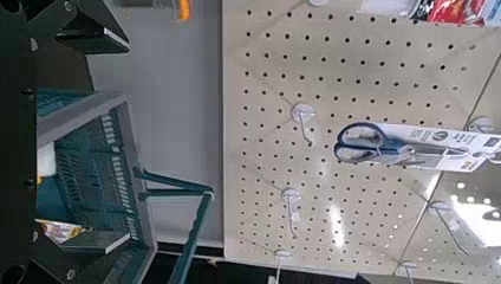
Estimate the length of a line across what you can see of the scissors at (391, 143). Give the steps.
True size ≈ 14.4 cm
Opposite edges: (338, 141), (448, 146)
Size in the image = √((448 − 338)² + (146 − 141)²) = 110 px
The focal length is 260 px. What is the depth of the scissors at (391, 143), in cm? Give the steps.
Depth = focal length × true size / size in the image = 260 × 14.4 / 110 = 34.0 cm
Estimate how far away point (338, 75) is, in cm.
39.5
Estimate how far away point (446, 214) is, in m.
0.497
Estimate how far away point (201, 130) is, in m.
0.503
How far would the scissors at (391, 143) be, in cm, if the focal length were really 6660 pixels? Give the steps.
Depth = focal length × true size / size in the image = 6660 × 14.4 / 110 = 871.9 cm
